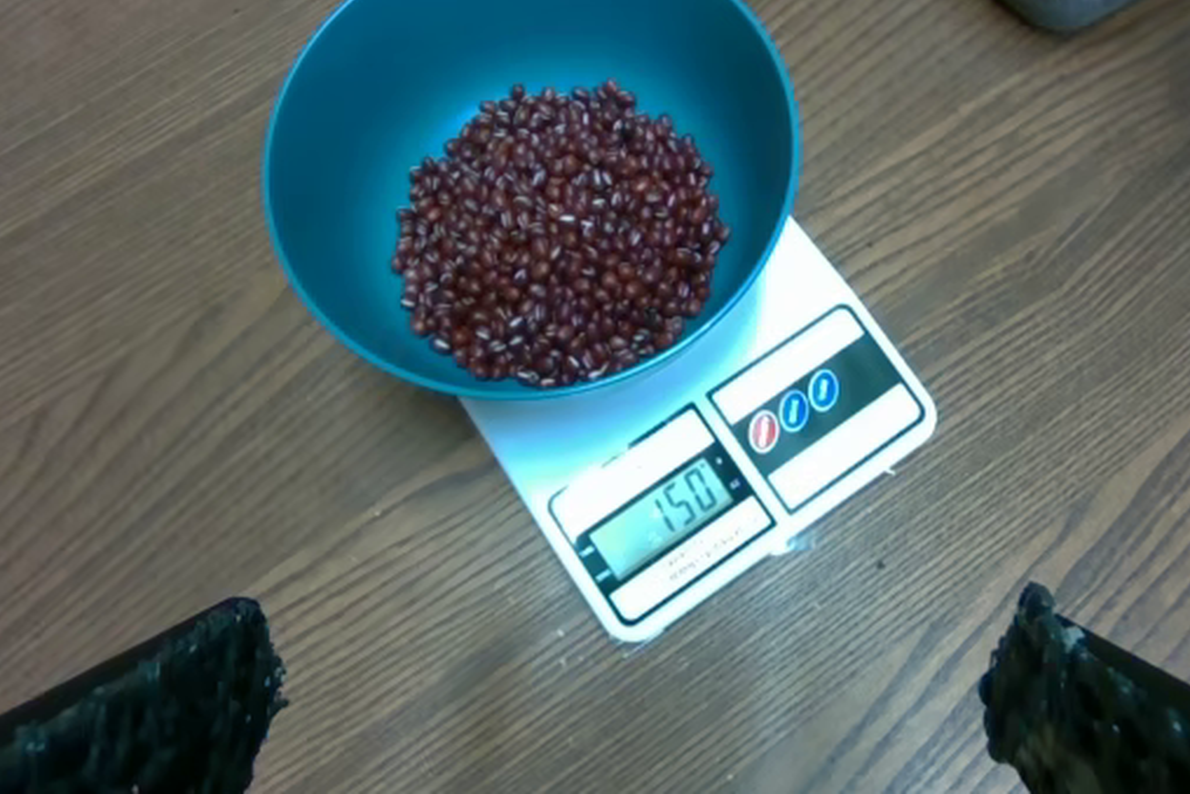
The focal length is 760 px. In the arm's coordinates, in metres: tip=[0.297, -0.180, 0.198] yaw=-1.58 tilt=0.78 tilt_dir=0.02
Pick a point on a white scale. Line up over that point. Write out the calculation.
White scale: pixel (835, 420)
Where the gripper would land: (660, 633)
Offset right in the picture ≈ 0.067 m
Offset up in the picture ≈ 0.078 m
Picture right, in the arm's axes = (cos(yaw), sin(yaw)) = (cos(-1.58), sin(-1.58)) = (-0.009, -1.000)
Picture up, in the arm's axes = (-sin(yaw), cos(yaw)) = (1.000, -0.009)
Move = offset right × picture right + offset up × picture up = 0.067 × (-0.009, -1.000) + 0.078 × (1.000, -0.009) = (0.077, -0.068) m
Goal = tip + move = (0.297, -0.180) + (0.077, -0.068) = (0.374, -0.248) m
Distance to move = √(0.077² + (-0.068)²) = 0.103 m
Lined up before the move (within 0.02 m)? 0.103 ≥ 0.02, so no
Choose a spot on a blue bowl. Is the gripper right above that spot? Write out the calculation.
Blue bowl: pixel (340, 92)
Where the gripper would land: (660, 633)
Offset right in the picture ≈ -0.111 m
Offset up in the picture ≈ 0.178 m
Picture right, in the arm's axes = (cos(yaw), sin(yaw)) = (cos(-1.58), sin(-1.58)) = (-0.009, -1.000)
Picture up, in the arm's axes = (-sin(yaw), cos(yaw)) = (1.000, -0.009)
Move = offset right × picture right + offset up × picture up = -0.111 × (-0.009, -1.000) + 0.178 × (1.000, -0.009) = (0.179, 0.109) m
Goal = tip + move = (0.297, -0.180) + (0.179, 0.109) = (0.476, -0.071) m
Distance to move = √(0.179² + 0.109²) = 0.210 m
Lined up (within 0.02 m)? 0.210 ≥ 0.02, so no
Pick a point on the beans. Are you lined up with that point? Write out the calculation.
Beans: pixel (563, 230)
Where the gripper would land: (660, 633)
Offset right in the picture ≈ -0.034 m
Offset up in the picture ≈ 0.137 m
Picture right, in the arm's axes = (cos(yaw), sin(yaw)) = (cos(-1.58), sin(-1.58)) = (-0.009, -1.000)
Picture up, in the arm's axes = (-sin(yaw), cos(yaw)) = (1.000, -0.009)
Move = offset right × picture right + offset up × picture up = -0.034 × (-0.009, -1.000) + 0.137 × (1.000, -0.009) = (0.137, 0.033) m
Goal = tip + move = (0.297, -0.180) + (0.137, 0.033) = (0.434, -0.147) m
Distance to move = √(0.137² + 0.033²) = 0.141 m
Lined up (within 0.02 m)? 0.141 ≥ 0.02, so no
